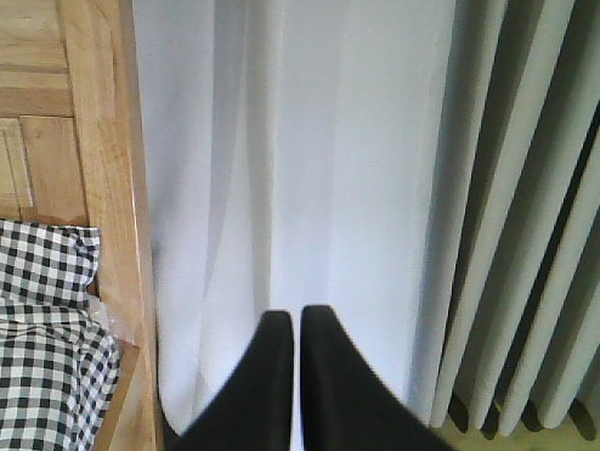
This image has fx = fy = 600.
Could you estimate how far pixel x=354, y=190 is from the camera in cm?
Answer:
85.4 cm.
Is pixel x=329, y=443 farther from the camera than pixel x=363, y=338, or is it the other way around?
Answer:
Pixel x=363, y=338.
Estimate the camera's range to pixel x=402, y=1. Answer in cm.
Answer:
74.3 cm.
Work out how far pixel x=400, y=327 is from pixel x=402, y=1. Answer in cm.
Answer:
47.5 cm.
